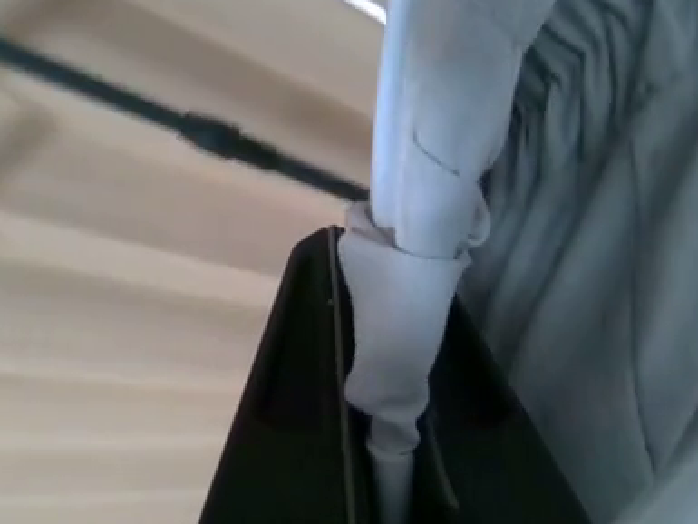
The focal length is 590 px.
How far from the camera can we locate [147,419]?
1023mm

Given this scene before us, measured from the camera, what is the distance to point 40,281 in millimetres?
791

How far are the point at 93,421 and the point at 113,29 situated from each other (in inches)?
25.09

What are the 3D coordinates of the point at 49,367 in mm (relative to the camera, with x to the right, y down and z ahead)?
(-464, 162, 873)

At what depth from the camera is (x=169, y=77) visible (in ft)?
2.329

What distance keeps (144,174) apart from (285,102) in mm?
214

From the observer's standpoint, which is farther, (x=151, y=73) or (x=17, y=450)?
(x=17, y=450)

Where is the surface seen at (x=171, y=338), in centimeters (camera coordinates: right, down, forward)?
(-29.8, 12.6, 95.8)

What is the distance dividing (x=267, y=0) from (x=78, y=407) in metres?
0.691

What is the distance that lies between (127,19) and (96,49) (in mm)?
50

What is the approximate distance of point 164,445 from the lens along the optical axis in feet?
3.516

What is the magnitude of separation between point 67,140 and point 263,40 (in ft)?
0.886

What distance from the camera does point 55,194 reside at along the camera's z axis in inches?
28.41

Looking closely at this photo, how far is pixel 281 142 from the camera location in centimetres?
84.1

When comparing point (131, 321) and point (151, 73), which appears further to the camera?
point (131, 321)

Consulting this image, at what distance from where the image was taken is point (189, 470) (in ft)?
3.735

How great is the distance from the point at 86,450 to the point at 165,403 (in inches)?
6.05

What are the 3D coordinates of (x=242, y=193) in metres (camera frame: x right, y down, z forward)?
(-0.161, -0.102, 0.863)

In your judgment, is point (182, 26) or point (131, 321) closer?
point (182, 26)

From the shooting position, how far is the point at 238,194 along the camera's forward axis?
86.3 cm

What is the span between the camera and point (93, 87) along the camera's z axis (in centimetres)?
45.7
